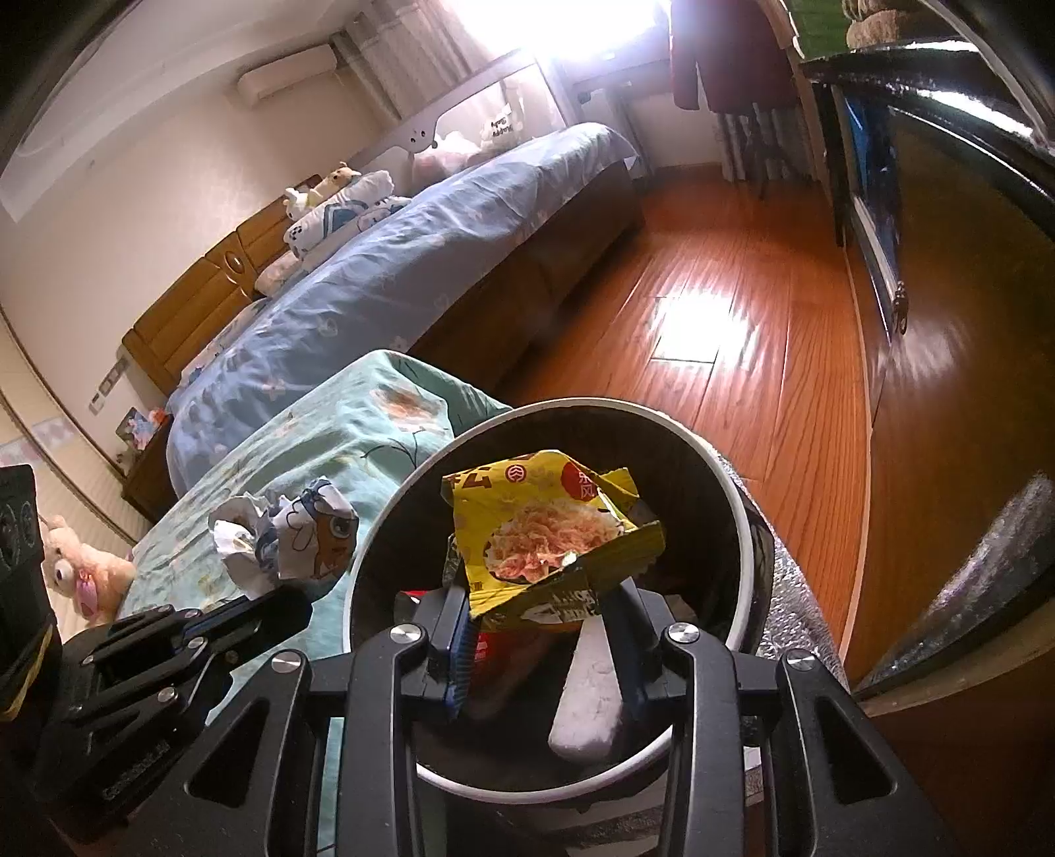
If this photo were converted to a disparity image with closer points shown lighter, which would be lighter, the white foam block at (591, 701) or the torn yellow snack packet at (547, 536)? The torn yellow snack packet
In a depth visualization where nearer surfaces are drawn brighter, which would appear brighter, the torn yellow snack packet at (547, 536) or the white foam block at (591, 701)? The torn yellow snack packet
Taking the top-left corner as the origin, which would have the maximum y pixel coordinate, the white foam block at (591, 701) or the torn yellow snack packet at (547, 536)? The white foam block
